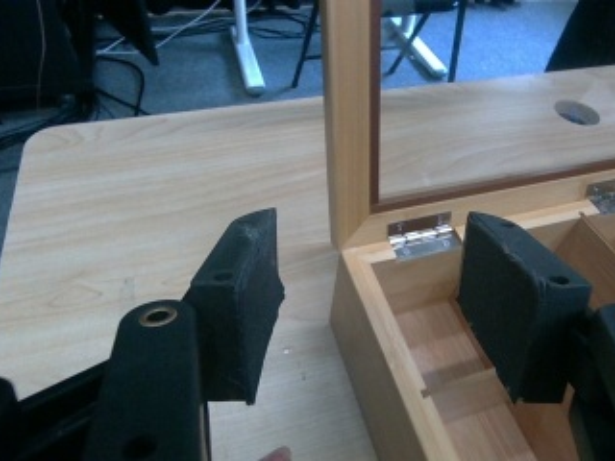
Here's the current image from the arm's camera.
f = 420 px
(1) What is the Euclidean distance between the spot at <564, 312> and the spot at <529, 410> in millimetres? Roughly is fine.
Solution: 175 millimeters.
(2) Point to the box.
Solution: <377, 289>
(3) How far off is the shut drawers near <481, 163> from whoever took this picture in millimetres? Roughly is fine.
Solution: I can't see the shut drawers here.
